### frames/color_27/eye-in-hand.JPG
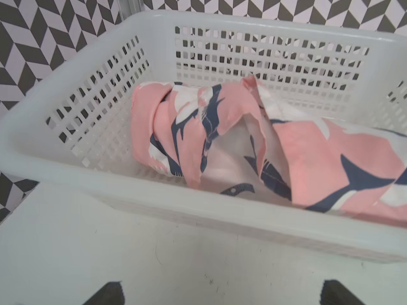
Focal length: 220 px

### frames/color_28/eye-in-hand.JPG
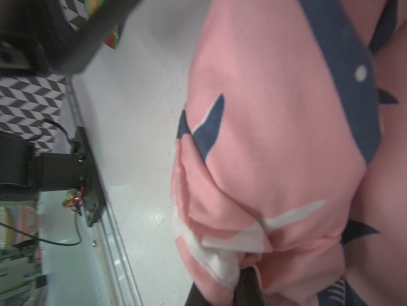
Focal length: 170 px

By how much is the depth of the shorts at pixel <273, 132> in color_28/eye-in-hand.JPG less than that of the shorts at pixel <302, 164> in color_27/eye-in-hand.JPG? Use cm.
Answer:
9.2cm
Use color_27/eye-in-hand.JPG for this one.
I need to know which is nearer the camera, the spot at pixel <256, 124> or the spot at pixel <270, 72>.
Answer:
The spot at pixel <256, 124>
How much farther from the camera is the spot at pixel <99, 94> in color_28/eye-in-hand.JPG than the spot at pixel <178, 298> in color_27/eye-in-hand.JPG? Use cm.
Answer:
14.6cm
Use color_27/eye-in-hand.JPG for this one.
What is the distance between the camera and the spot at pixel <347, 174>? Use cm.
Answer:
About 14.7cm
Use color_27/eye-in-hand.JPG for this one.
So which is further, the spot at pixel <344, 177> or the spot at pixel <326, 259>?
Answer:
The spot at pixel <326, 259>
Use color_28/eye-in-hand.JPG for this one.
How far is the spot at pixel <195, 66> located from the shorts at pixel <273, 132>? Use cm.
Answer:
About 3.7cm
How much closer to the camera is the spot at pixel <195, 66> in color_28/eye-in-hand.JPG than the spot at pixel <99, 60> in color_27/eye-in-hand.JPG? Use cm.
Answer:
16.1cm
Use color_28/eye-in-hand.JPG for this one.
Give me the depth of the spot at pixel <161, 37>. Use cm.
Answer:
About 20.3cm
